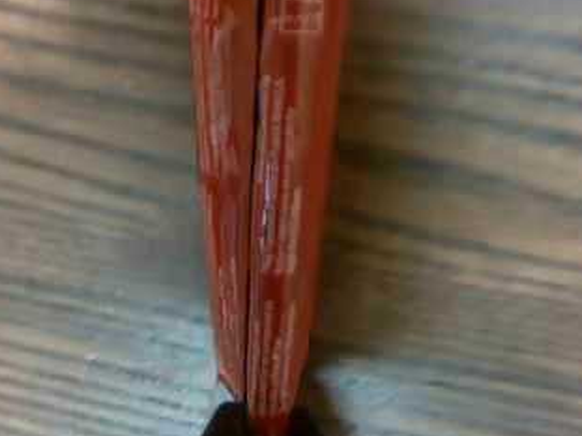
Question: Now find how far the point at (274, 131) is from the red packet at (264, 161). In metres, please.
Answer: Straight line: 0.004 m.

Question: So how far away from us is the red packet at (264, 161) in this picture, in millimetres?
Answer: Its depth is about 85 mm.

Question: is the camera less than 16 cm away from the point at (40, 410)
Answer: yes

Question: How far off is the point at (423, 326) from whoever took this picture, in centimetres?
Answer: About 10.4 cm from the camera.

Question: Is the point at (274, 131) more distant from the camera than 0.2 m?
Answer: no

